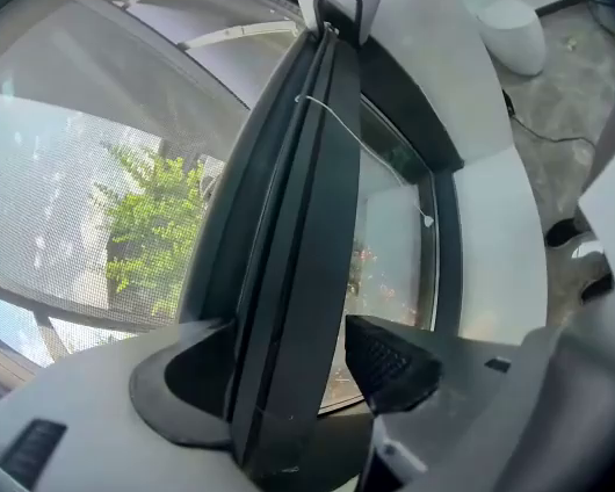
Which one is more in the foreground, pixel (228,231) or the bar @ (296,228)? Pixel (228,231)
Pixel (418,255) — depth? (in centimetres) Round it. Around 54cm
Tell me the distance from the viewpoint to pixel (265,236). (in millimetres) Around 101mm
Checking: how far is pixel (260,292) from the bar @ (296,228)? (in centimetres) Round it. Around 6cm
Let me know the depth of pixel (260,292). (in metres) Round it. Around 0.10m
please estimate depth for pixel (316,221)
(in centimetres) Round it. Around 14cm
